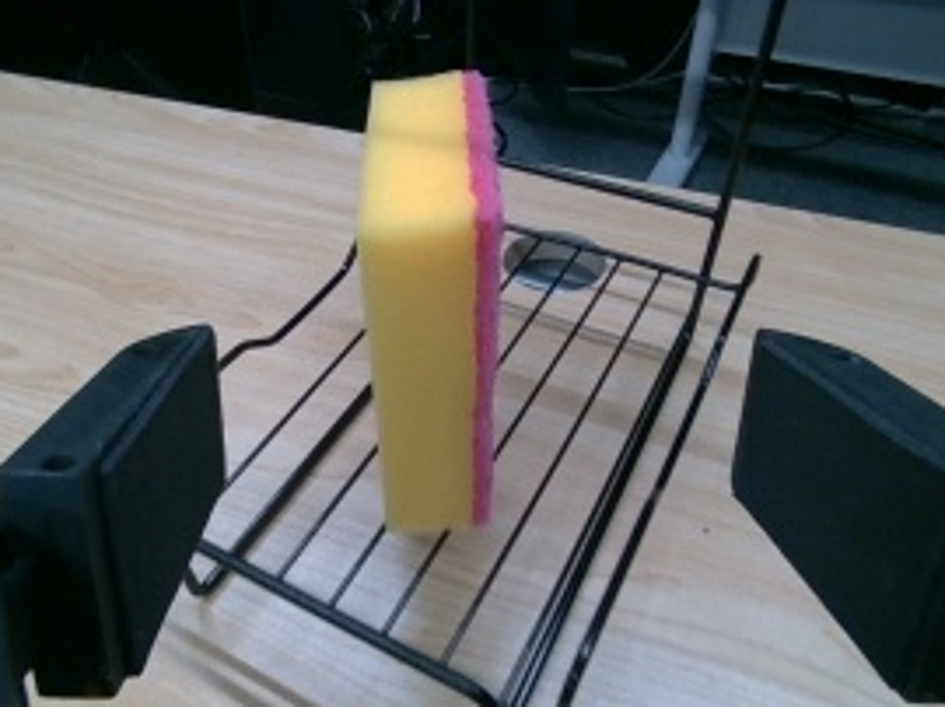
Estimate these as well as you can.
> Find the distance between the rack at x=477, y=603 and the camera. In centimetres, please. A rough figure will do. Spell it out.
twenty-four centimetres
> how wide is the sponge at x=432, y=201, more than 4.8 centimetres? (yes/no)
no
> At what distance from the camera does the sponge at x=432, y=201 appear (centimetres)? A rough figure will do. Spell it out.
sixteen centimetres
